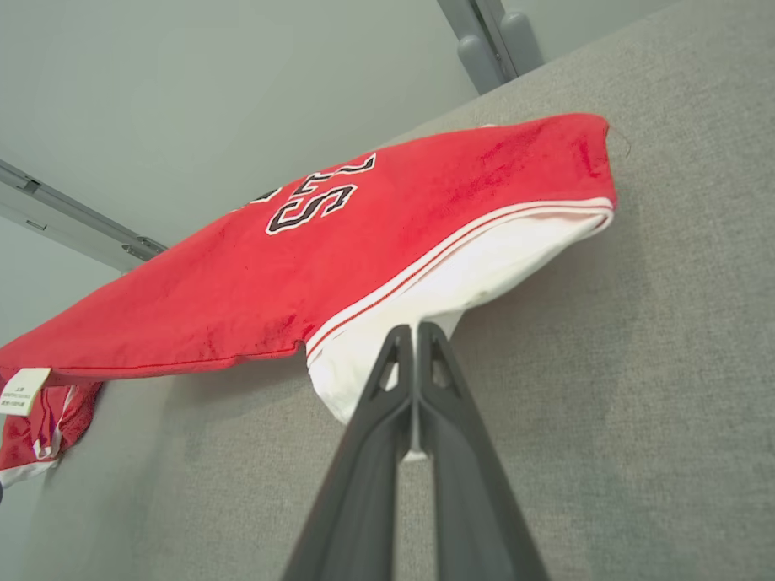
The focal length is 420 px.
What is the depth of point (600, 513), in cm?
17.2
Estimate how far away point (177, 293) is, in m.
0.29
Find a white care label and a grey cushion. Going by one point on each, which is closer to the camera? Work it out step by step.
White care label: at (24, 386), depth ≈ 26.1 cm
Grey cushion: at (702, 368), depth ≈ 17.3 cm
Compare the depths: 17.3 < 26.1
Closer to the camera: grey cushion
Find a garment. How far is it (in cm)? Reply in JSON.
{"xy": [395, 239], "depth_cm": 21.6}
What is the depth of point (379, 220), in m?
0.23
